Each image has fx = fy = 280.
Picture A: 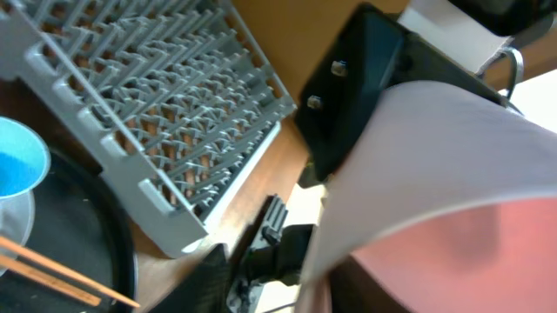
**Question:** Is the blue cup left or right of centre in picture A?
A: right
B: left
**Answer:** B

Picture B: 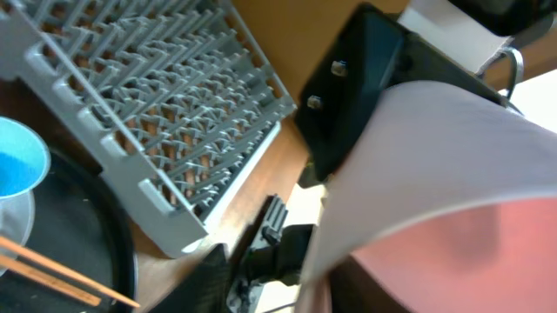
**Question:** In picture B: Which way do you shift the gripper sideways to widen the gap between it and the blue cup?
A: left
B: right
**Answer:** B

